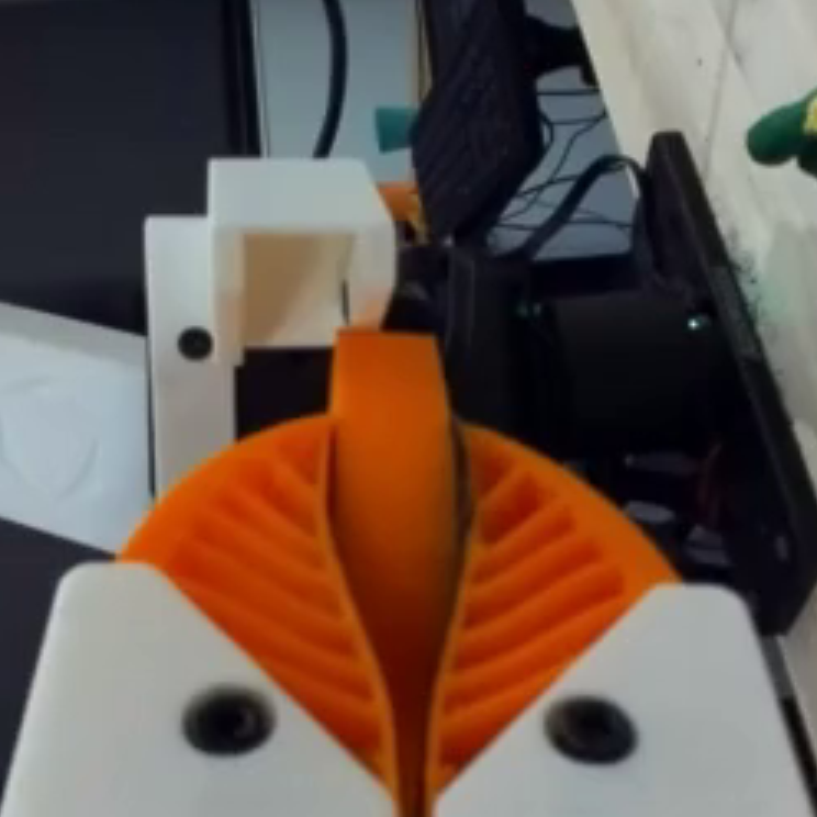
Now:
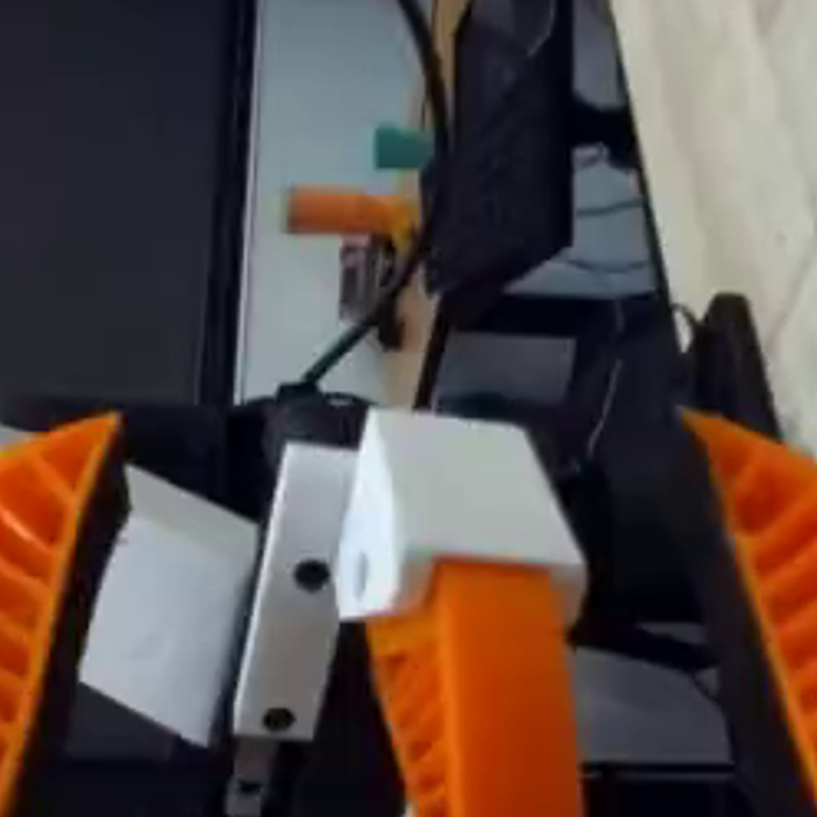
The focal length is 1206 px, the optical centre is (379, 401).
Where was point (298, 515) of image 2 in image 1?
[182, 298]
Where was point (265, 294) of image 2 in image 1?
hidden
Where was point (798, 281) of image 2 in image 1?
[718, 94]
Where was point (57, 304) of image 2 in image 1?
hidden
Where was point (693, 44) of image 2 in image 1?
out of view
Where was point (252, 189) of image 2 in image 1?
hidden
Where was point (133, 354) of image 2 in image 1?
hidden
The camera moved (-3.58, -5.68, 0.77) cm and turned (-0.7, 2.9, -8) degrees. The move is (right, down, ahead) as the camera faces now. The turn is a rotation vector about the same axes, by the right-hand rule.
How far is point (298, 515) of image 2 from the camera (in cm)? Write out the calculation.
Same point in image 1: (182, 298)
Lens distortion: small
Without the rotation = (182, 298) rotated by (0.7, -2.9, 8) degrees = (136, 251)
Parallax in y = 251 - 515 = -264 px
Pixels from centre = 251 - 401 = -150 px
Depth = (focal length * move down - pixels from centre * move ahead) / parallax = (1206 * (-5.68) - (-150) * 0.77) / (-264) = (-6850.08 - (-115.5)) / (-264) = -6734.58 / (-264) = 25.5 cm
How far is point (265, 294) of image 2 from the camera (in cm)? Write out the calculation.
Same point in image 1: hidden, so can't triangulate
Depth ≈ 220.0 cm
